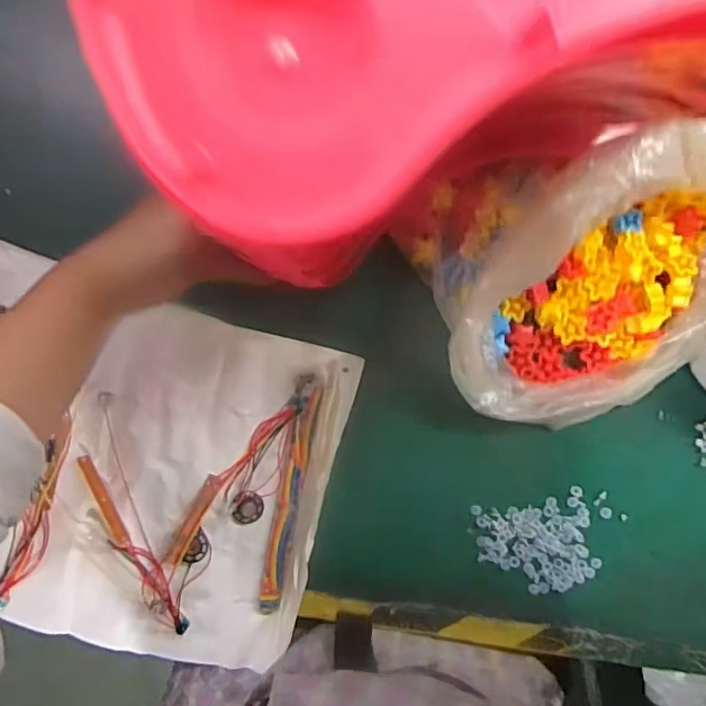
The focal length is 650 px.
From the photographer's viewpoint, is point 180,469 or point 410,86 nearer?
point 410,86

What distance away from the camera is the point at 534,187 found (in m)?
0.52

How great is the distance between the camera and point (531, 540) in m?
0.59

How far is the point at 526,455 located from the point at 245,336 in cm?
27.0

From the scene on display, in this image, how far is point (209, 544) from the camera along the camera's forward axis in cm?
53.3

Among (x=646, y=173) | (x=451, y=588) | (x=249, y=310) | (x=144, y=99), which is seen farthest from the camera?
(x=451, y=588)

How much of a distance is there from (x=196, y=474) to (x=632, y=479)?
15.57 inches

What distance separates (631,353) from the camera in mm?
573

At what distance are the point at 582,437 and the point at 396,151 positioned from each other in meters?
0.45

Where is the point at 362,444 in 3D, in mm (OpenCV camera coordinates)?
(8, 82, 566)

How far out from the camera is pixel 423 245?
1.809 feet

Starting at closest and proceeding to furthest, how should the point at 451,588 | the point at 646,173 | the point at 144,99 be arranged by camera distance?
the point at 144,99 < the point at 646,173 < the point at 451,588

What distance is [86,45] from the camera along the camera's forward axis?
0.573 ft

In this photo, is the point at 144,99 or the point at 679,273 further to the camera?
the point at 679,273

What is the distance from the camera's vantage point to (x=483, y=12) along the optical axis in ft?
0.67

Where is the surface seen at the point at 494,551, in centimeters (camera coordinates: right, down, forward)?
(12.9, 18.3, 58.4)

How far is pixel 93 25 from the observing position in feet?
0.58

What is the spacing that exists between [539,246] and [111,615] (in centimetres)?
44.9

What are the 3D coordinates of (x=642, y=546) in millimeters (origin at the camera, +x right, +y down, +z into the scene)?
(273, 185, 606)

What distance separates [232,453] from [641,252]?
1.217 feet

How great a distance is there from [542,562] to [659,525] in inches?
4.76

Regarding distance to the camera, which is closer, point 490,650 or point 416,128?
point 416,128

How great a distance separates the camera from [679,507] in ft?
2.00
